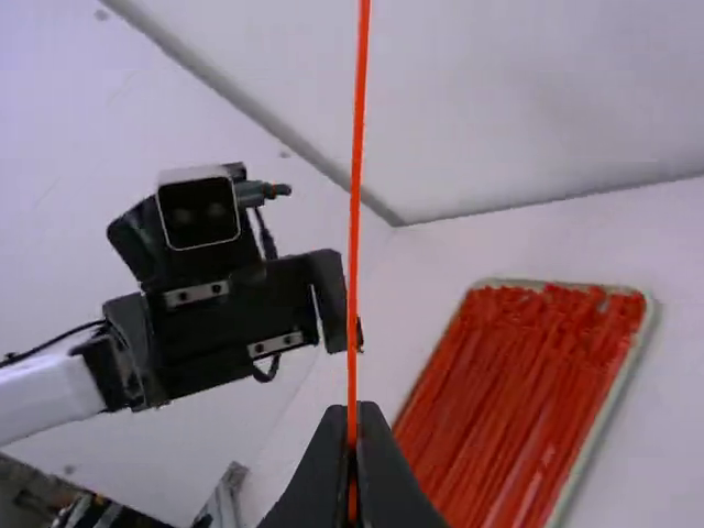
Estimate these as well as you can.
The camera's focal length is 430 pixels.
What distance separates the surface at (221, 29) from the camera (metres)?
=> 0.715 m
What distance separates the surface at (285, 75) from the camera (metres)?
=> 0.734 m
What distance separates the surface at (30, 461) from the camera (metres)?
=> 0.766 m
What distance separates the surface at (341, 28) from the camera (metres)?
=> 0.553 m
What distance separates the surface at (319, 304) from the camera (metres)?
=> 0.269 m
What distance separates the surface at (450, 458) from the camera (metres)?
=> 0.445 m
